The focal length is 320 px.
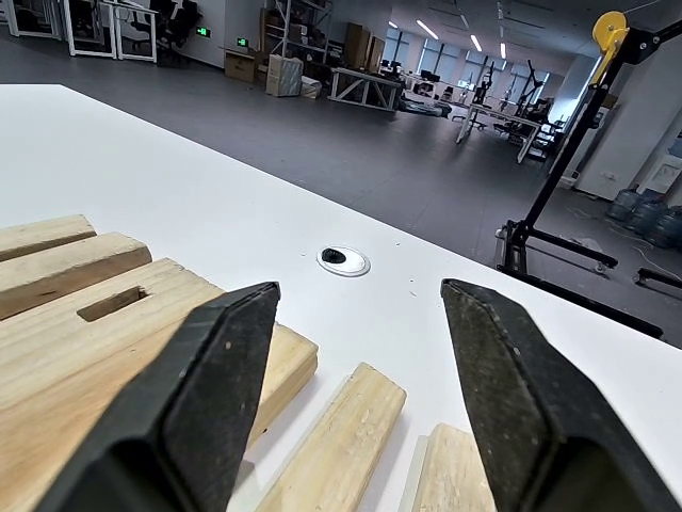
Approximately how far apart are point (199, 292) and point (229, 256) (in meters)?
0.10

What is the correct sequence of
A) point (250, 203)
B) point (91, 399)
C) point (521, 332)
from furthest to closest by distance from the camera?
point (250, 203) → point (91, 399) → point (521, 332)

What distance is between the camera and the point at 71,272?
221 millimetres

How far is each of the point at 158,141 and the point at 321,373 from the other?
0.50m

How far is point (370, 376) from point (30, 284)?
0.730 feet

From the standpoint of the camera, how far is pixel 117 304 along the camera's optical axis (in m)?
0.21

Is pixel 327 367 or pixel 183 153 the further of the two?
pixel 183 153

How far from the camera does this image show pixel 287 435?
187 millimetres

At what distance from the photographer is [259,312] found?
8.7 centimetres

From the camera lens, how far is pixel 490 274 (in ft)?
1.31

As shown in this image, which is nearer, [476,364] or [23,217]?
[476,364]

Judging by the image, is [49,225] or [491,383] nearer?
[491,383]

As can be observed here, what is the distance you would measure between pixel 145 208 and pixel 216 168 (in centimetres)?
15.9

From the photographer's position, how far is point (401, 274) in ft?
1.17

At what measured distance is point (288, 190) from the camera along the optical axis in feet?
1.56

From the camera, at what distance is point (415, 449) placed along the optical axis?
19.6cm

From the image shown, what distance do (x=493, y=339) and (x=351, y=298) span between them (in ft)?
0.78

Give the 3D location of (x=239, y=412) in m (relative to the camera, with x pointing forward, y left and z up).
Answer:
(0.073, 0.025, -0.032)

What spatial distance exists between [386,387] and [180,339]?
158 mm

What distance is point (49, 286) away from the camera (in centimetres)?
21.1

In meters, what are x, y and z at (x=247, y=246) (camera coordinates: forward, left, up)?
(0.335, 0.104, 0.026)

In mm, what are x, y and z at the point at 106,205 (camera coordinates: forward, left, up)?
(340, 254, 70)

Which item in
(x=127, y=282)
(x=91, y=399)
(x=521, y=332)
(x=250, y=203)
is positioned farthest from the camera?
(x=250, y=203)
